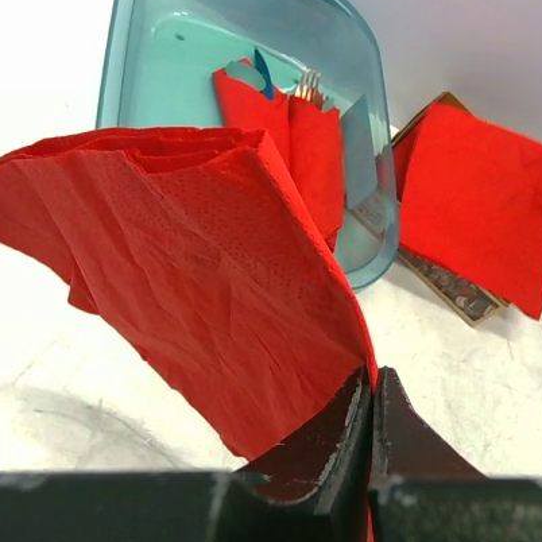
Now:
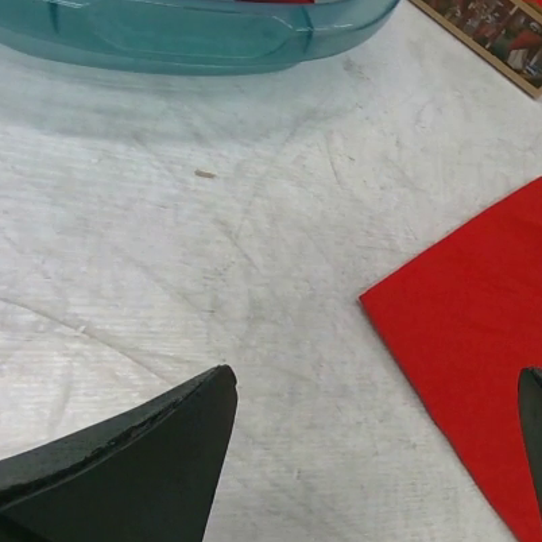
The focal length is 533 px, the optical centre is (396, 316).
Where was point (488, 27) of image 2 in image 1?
[443, 280]
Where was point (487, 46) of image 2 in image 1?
[442, 290]
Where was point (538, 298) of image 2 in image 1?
hidden
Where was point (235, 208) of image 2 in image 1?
hidden
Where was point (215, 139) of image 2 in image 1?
hidden
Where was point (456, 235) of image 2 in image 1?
hidden
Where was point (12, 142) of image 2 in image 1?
hidden
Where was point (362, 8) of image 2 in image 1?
[361, 276]
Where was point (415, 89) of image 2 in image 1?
[390, 312]
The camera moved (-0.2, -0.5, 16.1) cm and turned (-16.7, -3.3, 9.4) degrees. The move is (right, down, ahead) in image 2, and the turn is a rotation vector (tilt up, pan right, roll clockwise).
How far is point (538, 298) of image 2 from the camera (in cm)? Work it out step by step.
Same point in image 1: hidden, so can't triangulate
Depth by eye ≈ 37.7 cm
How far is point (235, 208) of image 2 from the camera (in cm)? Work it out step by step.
Same point in image 1: hidden, so can't triangulate
Depth by eye ≈ 29.6 cm
